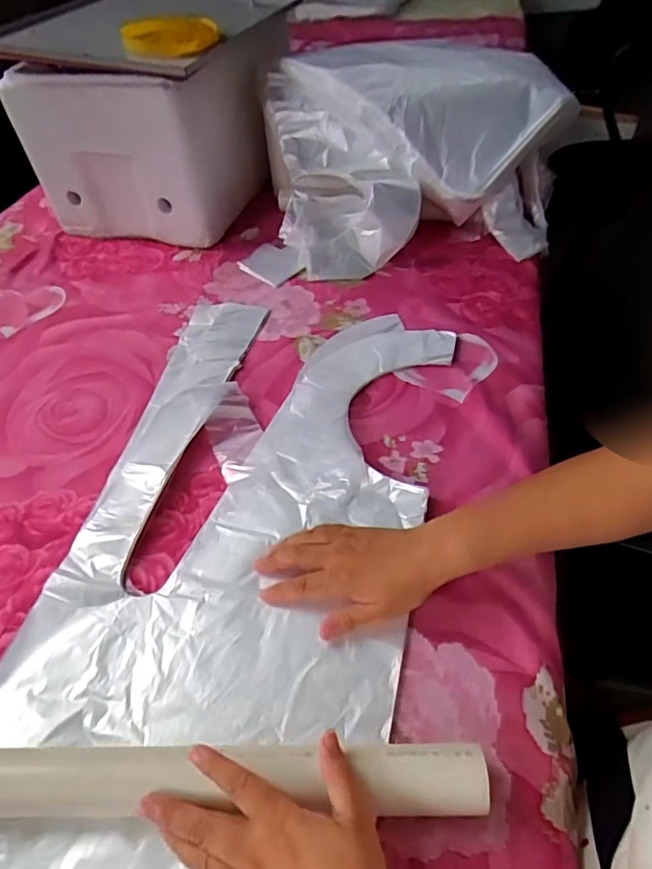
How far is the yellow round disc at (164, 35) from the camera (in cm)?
75.2
